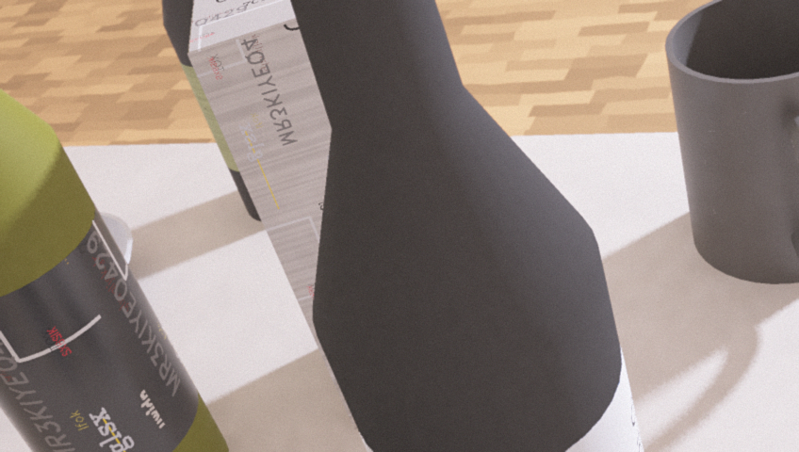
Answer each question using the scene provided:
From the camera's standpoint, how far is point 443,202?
0.230 m

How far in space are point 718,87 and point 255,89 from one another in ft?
0.648

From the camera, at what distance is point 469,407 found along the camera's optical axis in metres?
0.243

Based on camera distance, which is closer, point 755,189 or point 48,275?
point 48,275

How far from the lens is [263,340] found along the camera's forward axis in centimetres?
57.2

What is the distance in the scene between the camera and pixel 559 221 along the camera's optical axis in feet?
0.814

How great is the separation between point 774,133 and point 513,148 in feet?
0.796

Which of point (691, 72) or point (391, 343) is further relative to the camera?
point (691, 72)

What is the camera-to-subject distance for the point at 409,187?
9.01 inches

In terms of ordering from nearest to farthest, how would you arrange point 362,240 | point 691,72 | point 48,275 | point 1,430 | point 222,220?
point 362,240, point 48,275, point 691,72, point 1,430, point 222,220

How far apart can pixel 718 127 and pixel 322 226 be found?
0.862 feet

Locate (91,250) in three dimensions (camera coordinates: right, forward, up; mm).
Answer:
(-123, 415, -10)

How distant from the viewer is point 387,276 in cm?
23.6

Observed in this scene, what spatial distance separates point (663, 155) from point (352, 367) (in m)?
0.399

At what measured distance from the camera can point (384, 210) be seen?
0.760 feet

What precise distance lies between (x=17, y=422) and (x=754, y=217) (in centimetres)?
33.8

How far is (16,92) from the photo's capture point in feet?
8.973

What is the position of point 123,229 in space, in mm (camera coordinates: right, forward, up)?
(-173, 653, -2)

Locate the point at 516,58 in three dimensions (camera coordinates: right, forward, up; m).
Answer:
(0.238, 2.117, 0.340)

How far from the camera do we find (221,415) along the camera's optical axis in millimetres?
533

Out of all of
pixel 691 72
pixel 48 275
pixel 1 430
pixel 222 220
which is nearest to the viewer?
pixel 48 275

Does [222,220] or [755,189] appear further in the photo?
[222,220]

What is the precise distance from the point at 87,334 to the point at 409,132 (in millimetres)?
238
